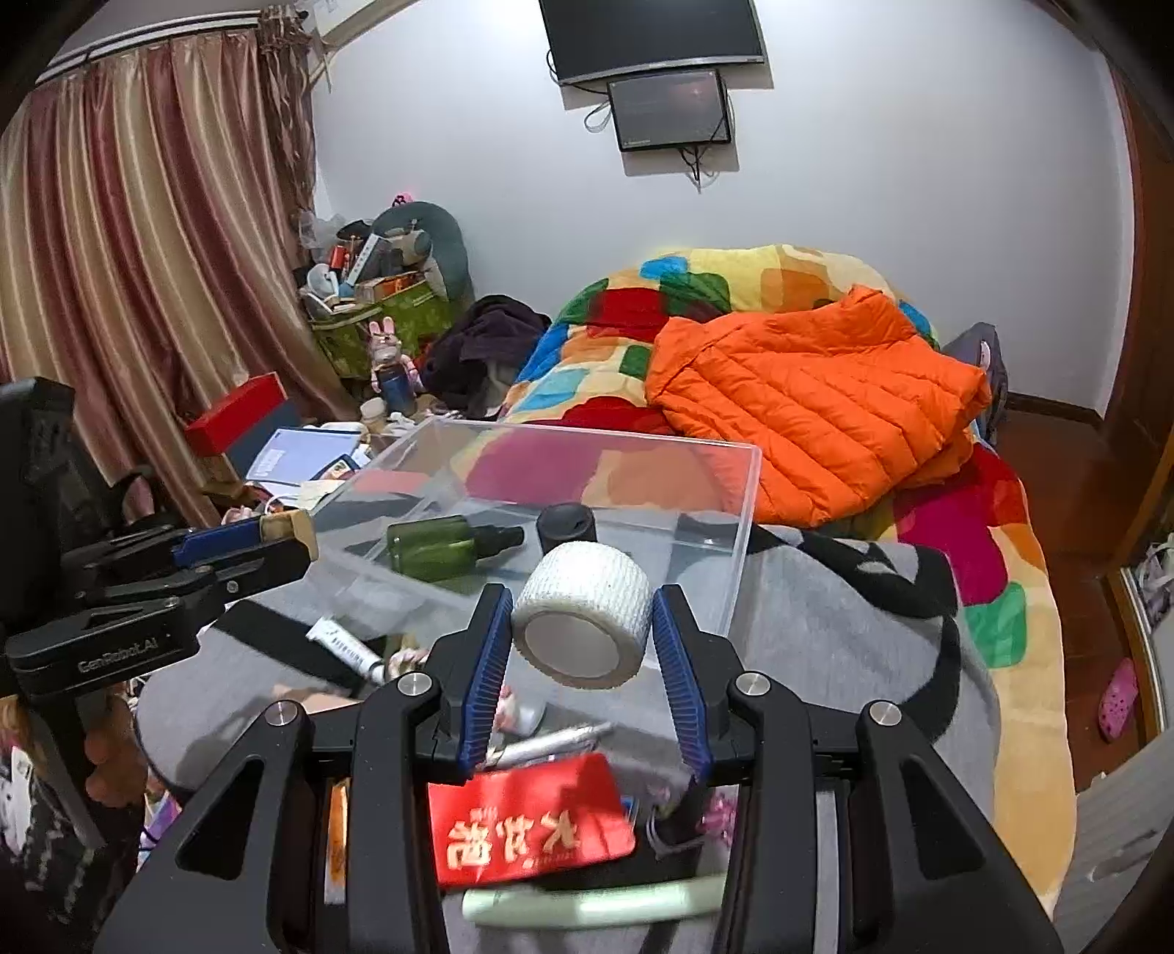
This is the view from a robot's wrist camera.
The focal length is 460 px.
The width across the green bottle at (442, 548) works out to 3.8 cm.
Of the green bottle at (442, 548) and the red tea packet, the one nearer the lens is the red tea packet.
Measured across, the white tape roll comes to 3.4 cm.
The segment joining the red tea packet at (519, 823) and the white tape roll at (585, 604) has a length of 12.6 cm.
